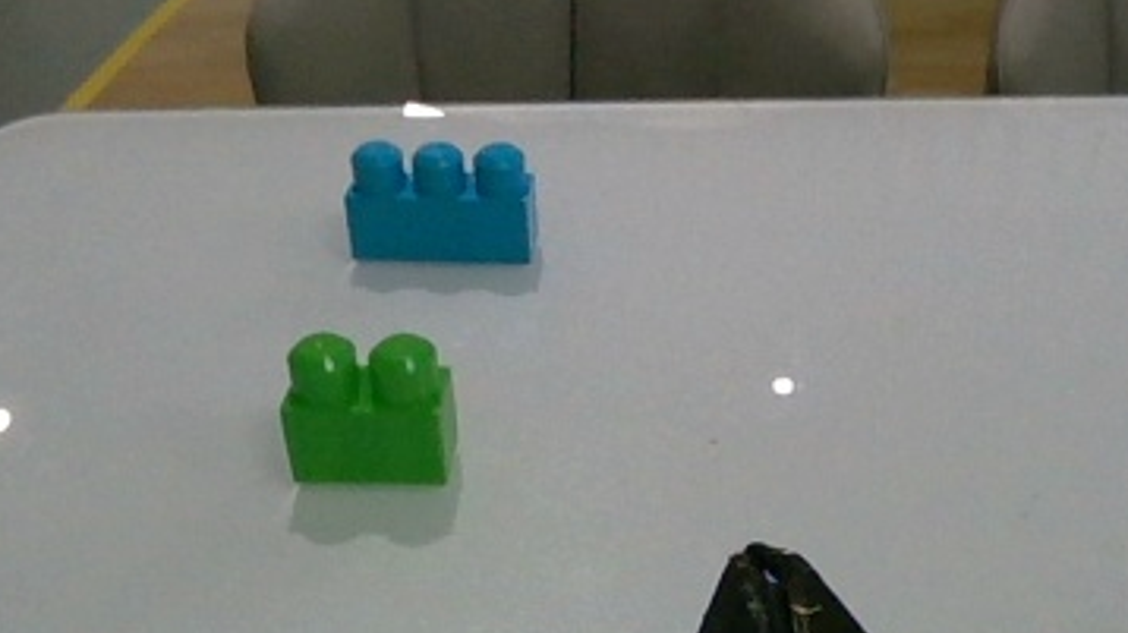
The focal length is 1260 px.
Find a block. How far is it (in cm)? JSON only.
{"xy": [436, 212], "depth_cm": 65.0}
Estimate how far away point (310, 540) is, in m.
0.494
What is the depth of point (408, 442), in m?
0.501
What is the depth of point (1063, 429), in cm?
54.8
